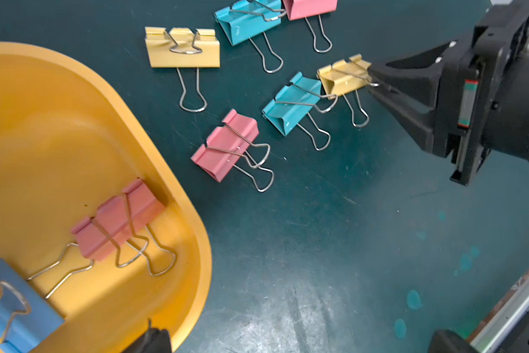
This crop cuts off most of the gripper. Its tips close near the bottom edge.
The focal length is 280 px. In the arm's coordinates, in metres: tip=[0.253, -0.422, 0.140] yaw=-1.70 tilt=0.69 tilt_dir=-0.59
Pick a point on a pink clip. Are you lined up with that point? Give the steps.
Pink clip: at (308, 1)
Going straight down, the gripper lands at: (244, 283)
Offset right in the picture ≈ 0.047 m
Offset up in the picture ≈ 0.226 m
Picture right, in the arm's axes = (cos(yaw), sin(yaw)) = (cos(-1.70), sin(-1.70)) = (-0.129, -0.992)
Picture up, in the arm's axes = (-sin(yaw), cos(yaw)) = (0.992, -0.129)
Move = offset right × picture right + offset up × picture up = 0.047 × (-0.129, -0.992) + 0.226 × (0.992, -0.129) = (0.218, -0.076) m
Goal = tip + move = (0.253, -0.422) + (0.218, -0.076) = (0.471, -0.498) m
Length of the move = √(0.218² + (-0.076)²) = 0.231 m
Lined up (within 0.02 m)? 0.231 ≥ 0.02, so no
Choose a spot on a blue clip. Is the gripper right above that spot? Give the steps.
Blue clip: at (15, 314)
Going straight down, the gripper lands at: (244, 283)
Offset right in the picture ≈ -0.131 m
Offset up in the picture ≈ -0.007 m
Picture right, in the arm's axes = (cos(yaw), sin(yaw)) = (cos(-1.70), sin(-1.70)) = (-0.129, -0.992)
Picture up, in the arm's axes = (-sin(yaw), cos(yaw)) = (0.992, -0.129)
Move = offset right × picture right + offset up × picture up = -0.131 × (-0.129, -0.992) + (-0.007) × (0.992, -0.129) = (0.010, 0.131) m
Goal = tip + move = (0.253, -0.422) + (0.010, 0.131) = (0.263, -0.291) m
Length of the move = √(0.010² + 0.131²) = 0.131 m
Lined up (within 0.02 m)? 0.131 ≥ 0.02, so no
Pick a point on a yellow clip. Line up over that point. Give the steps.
Yellow clip: at (177, 49)
Going straight down, the gripper lands at: (244, 283)
Offset right in the picture ≈ -0.055 m
Offset up in the picture ≈ 0.157 m
Picture right, in the arm's axes = (cos(yaw), sin(yaw)) = (cos(-1.70), sin(-1.70)) = (-0.129, -0.992)
Picture up, in the arm's axes = (-sin(yaw), cos(yaw)) = (0.992, -0.129)
Move = offset right × picture right + offset up × picture up = -0.055 × (-0.129, -0.992) + 0.157 × (0.992, -0.129) = (0.163, 0.034) m
Goal = tip + move = (0.253, -0.422) + (0.163, 0.034) = (0.416, -0.388) m
Length of the move = √(0.163² + 0.034²) = 0.167 m
Lined up before the move (within 0.02 m)? 0.167 ≥ 0.02, so no
